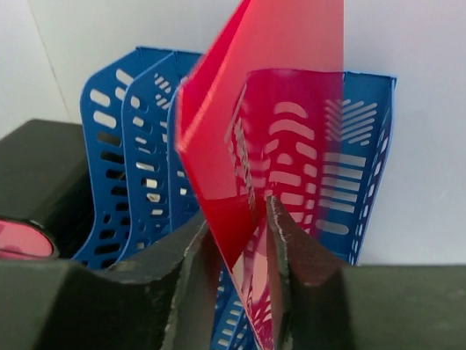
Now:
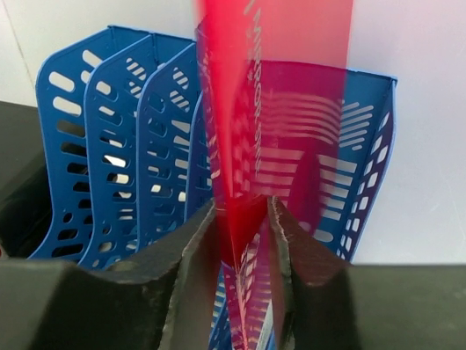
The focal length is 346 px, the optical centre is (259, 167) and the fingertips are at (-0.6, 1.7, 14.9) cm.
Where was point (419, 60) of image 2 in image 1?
[418, 58]
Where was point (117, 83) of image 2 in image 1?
[147, 96]
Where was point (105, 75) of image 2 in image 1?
[136, 90]
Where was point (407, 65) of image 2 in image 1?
[409, 63]
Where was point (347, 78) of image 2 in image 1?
[348, 80]
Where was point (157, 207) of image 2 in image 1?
[185, 207]
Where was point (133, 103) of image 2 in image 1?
[161, 113]
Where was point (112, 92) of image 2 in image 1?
[143, 105]
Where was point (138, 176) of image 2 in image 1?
[169, 178]
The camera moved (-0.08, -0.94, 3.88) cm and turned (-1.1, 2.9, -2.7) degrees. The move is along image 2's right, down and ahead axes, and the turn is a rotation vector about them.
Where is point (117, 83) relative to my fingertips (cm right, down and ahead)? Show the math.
In image 1: (147, 96)
Lens distortion: small
Corrected for the turn = (147, 96) rotated by (1.1, -2.9, 2.7) degrees = (131, 82)
Parallax in x = 131 - 117 = 14 px
Pixels from centre = 131 - 259 = -128 px
Depth = (focal length * move right - pixels from centre * move ahead) / parallax = (346 * (-0.08) - (-128) * 3.88) / 14 = (-27.68 - (-496.64)) / 14 = 468.96 / 14 = 33.5 cm
Right of the camera ~ -13.9 cm
Down from the camera ~ -8.2 cm
From the fingertips = (right, down, depth) - fingertips = (-13.9, -8.2, 33.5) - (-0.6, 1.7, 14.9) = (-13.3, -9.9, 18.6) cm
Between the fingers? no
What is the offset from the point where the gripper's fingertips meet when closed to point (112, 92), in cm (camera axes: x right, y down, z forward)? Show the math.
In image 1: (143, 105)
Lens distortion: small
Corrected for the turn = (143, 105) rotated by (1.1, -2.9, 2.7) degrees = (126, 91)
Parallax in x = 126 - 112 = 14 px
Pixels from centre = 126 - 259 = -133 px
Depth = (focal length * move right - pixels from centre * move ahead) / parallax = (346 * (-0.08) - (-133) * 3.88) / 14 = (-27.68 - (-516.04)) / 14 = 488.36 / 14 = 34.9 cm
Right of the camera = (x - centre x) * depth / focal length = (112 - 259) * 34.9 / 346 = -14.8 cm
Down from the camera = (y - centre y) * depth / focal length = (92 - 167) * 34.9 / 346 = -7.6 cm
From the fingertips = (right, down, depth) - fingertips = (-14.8, -7.6, 34.9) - (-0.6, 1.7, 14.9) = (-14.2, -9.3, 20.0) cm
Between the fingers? no
